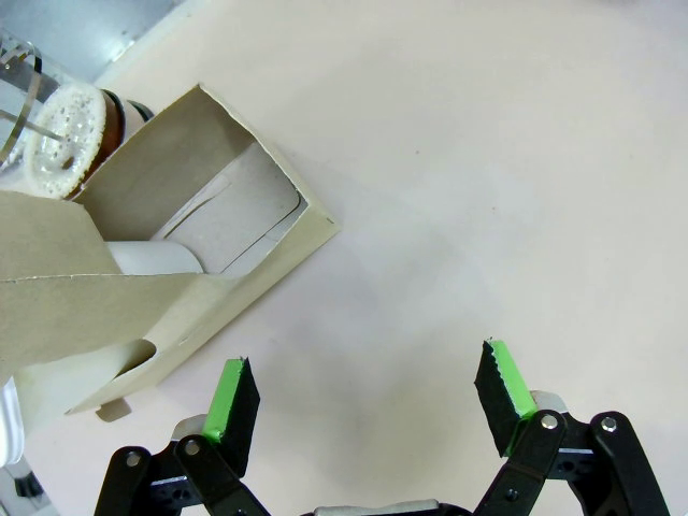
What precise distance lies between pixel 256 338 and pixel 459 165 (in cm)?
17.0

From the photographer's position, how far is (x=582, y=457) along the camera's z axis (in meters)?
0.078

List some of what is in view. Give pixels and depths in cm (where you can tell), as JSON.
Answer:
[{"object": "brown drink", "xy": [113, 125], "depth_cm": 18.0}, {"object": "carrier", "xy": [203, 162], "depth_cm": 22.8}, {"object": "glass carafe", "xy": [28, 98]}, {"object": "white cup-like cylinder", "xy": [156, 257]}]

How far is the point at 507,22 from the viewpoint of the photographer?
0.758 feet

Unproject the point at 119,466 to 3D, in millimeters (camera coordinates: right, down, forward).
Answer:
(-58, 52, 80)

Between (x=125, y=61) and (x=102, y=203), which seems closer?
(x=102, y=203)

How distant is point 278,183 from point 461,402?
0.181 metres

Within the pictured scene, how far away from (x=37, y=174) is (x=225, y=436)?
0.592ft

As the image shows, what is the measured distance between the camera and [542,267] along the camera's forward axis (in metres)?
0.221

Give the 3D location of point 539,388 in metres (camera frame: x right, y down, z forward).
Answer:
(0.124, 0.079, 0.217)

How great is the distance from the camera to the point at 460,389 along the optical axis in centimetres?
22.5

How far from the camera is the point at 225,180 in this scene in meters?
0.252

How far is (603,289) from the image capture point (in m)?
0.214

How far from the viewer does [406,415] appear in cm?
22.8

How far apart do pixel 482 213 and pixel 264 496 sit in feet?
0.789

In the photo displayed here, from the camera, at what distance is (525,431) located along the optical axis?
83 millimetres

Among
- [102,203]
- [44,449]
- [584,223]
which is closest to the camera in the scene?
[102,203]

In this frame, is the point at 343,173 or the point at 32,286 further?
the point at 343,173
